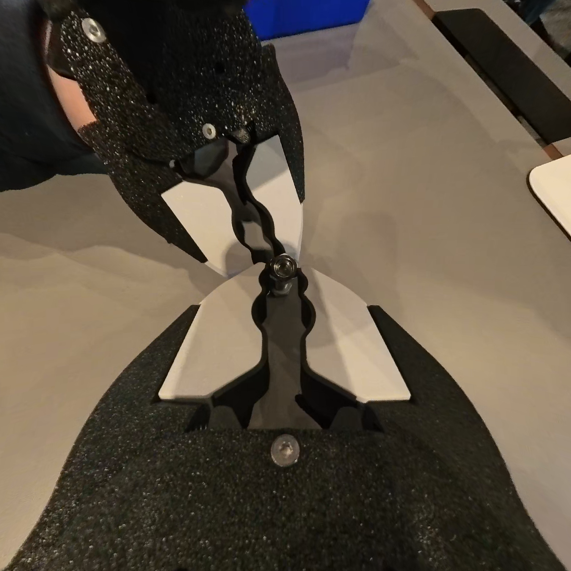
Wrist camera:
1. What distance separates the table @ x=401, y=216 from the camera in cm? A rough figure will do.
22 centimeters
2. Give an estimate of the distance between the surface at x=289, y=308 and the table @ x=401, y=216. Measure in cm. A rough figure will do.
14 centimeters
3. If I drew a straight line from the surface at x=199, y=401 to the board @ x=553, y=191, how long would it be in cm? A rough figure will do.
39 centimeters
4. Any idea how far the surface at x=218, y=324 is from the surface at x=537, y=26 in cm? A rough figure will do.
295 centimeters
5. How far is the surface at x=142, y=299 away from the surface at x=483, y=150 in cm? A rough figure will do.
37 centimeters
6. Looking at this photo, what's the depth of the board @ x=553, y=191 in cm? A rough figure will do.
26 centimeters
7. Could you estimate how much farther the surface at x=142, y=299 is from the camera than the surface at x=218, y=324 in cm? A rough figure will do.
8 centimeters
